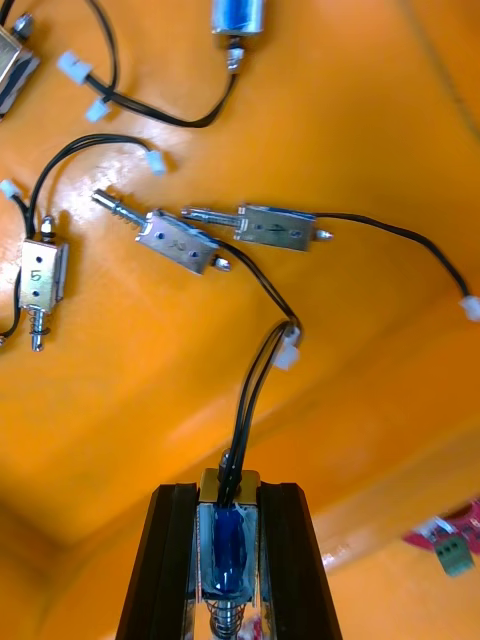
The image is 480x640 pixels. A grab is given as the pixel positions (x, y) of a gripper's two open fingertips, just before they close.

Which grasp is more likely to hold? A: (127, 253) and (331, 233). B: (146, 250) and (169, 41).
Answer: A

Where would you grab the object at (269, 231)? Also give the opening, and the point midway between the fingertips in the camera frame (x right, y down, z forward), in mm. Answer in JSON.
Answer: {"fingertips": [[184, 294], [223, 163]], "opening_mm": 58, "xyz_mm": [-12, -33, 166]}

